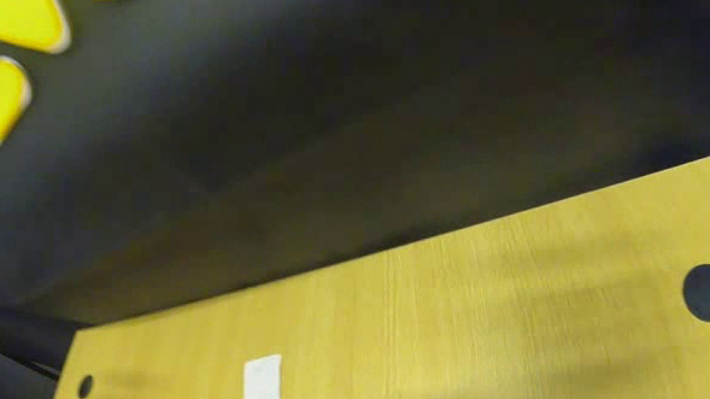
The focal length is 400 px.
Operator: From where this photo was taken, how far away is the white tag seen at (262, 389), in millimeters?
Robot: Roughly 355 mm
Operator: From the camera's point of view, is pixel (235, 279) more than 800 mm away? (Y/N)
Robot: N
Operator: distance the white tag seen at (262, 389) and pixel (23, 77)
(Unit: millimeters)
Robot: Roughly 416 mm
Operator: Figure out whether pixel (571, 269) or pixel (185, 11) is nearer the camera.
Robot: Pixel (185, 11)
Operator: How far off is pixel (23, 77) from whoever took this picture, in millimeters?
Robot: Roughly 213 mm
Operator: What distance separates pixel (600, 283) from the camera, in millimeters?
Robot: Roughly 293 mm
